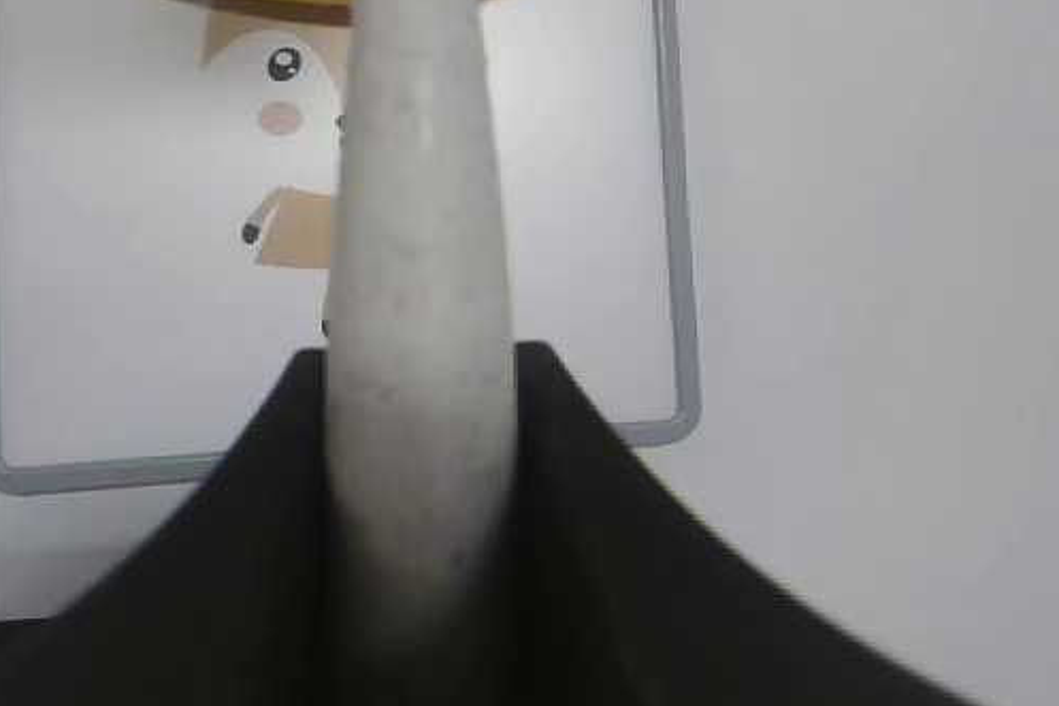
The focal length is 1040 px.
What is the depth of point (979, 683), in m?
0.347
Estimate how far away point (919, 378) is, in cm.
35.1
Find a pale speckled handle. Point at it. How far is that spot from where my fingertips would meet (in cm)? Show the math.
Where the fingertips would meet: pixel (426, 432), depth ~ 12.1 cm
Pale speckled handle: pixel (416, 167), depth ~ 10.1 cm
Ahead = object depth - fingertip depth = 10.1 - 12.1 = -2.0 cm
Right of the fingertips ~ -0.1 cm
Down from the fingertips ~ -3.0 cm
Distance = sqrt(ahead**2 + right**2 + down**2) = sqrt((-2.0)**2 + (-0.1)**2 + (-3.0)**2) = 3.6 cm
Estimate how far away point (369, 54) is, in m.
0.108
